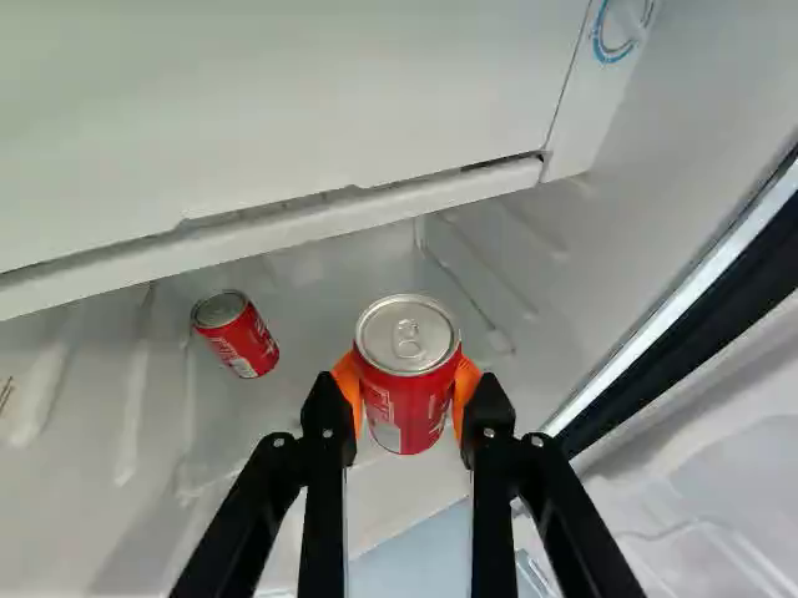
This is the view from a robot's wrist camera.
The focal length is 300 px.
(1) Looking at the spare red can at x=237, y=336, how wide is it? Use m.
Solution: About 0.061 m
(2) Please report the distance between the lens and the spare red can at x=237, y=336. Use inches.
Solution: About 12.2 in
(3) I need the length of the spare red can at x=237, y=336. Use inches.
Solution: About 4.1 in
